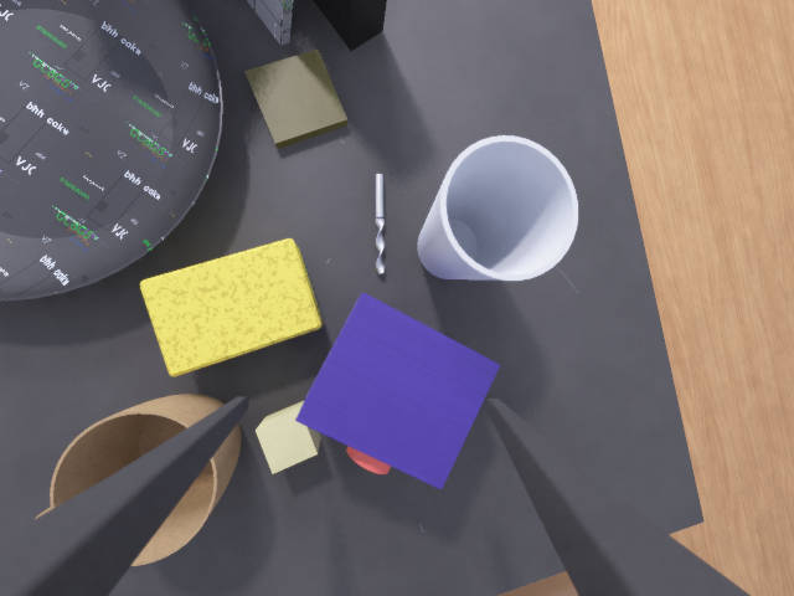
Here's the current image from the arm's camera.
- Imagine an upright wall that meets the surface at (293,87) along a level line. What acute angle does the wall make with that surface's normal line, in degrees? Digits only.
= 0
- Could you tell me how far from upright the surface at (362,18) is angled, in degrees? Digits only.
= 0
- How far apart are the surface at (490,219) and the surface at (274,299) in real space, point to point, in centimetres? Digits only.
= 17
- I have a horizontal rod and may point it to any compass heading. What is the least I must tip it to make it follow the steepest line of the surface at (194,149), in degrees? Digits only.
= 29
